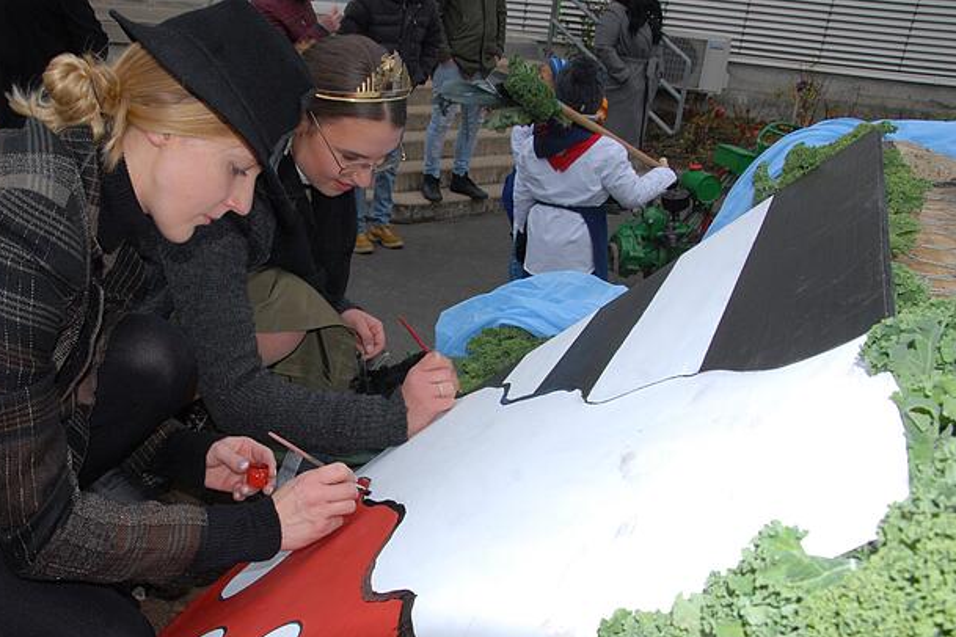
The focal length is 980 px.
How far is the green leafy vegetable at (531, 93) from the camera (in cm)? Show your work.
Endpoints: (489, 103), (560, 103)
Real size ~ 25.4 cm
Size in the image = 560 - 489 = 71 px
Distance from the camera = focal length * real size / size in the image = 980 * 25.4 / 71 = 350.6 cm
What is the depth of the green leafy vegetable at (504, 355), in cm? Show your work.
Endpoints: (461, 394), (529, 332)
Real size ~ 24.7 cm
Size in the image = sqrt((529 - 461)**2 + (394 - 332)**2) = 92 px
Distance from the camera = focal length * real size / size in the image = 980 * 24.7 / 92 = 263.1 cm
